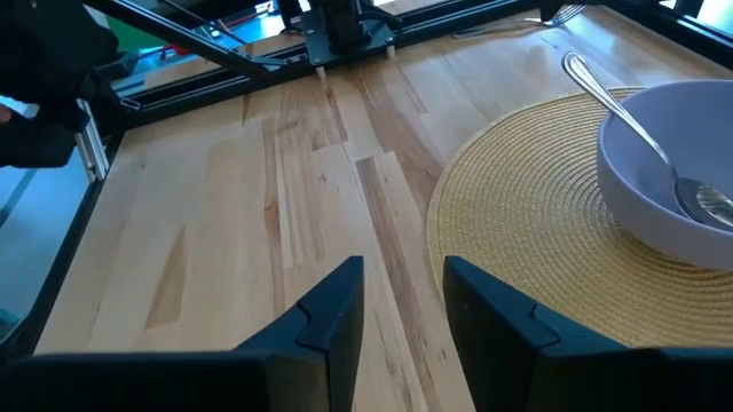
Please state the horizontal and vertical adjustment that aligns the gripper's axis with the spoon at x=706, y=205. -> 8.8 in right, 1.4 in down
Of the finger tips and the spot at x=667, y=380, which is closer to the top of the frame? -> the finger tips
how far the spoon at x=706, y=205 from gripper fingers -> 10.7 in
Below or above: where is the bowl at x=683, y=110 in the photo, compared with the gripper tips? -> above
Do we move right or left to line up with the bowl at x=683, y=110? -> right
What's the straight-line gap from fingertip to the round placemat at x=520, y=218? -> 8.9 in
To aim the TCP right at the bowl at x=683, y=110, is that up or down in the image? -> up
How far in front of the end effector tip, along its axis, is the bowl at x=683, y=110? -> 7.5 in
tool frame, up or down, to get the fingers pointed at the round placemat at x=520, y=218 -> down
